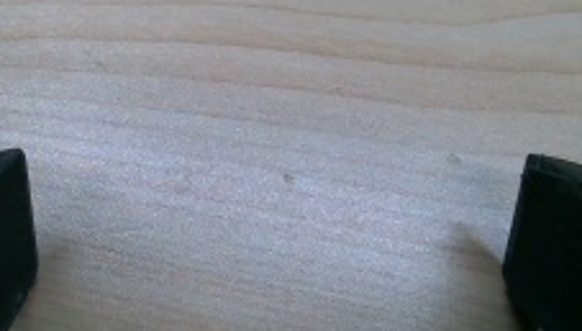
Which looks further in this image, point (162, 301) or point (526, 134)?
point (526, 134)

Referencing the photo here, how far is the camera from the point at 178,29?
122 mm

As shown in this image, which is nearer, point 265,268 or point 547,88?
point 265,268

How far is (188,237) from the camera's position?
102mm

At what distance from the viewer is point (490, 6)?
0.13 metres

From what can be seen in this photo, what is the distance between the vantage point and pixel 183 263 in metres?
0.10

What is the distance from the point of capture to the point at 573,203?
0.08m

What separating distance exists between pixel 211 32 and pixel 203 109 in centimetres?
2.0

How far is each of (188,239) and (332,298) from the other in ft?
0.09

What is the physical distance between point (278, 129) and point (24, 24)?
0.06 m

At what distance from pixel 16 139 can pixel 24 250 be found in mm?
34

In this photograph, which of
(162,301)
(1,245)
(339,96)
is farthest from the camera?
(339,96)

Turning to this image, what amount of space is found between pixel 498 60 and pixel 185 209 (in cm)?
7.5

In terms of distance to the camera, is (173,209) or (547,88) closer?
(173,209)

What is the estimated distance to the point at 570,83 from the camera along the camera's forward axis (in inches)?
4.98

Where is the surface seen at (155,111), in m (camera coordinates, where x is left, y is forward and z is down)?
(0.028, 0.112, -0.011)

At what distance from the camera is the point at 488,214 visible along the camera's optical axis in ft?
0.36

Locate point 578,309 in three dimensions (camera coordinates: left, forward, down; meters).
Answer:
(-0.039, 0.081, 0.020)

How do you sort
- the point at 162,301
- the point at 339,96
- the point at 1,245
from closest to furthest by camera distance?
the point at 1,245, the point at 162,301, the point at 339,96

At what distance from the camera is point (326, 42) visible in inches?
4.90

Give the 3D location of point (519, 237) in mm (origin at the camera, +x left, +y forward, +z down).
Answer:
(-34, 90, 11)

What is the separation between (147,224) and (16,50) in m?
0.05

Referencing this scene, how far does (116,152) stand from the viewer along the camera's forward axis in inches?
4.23
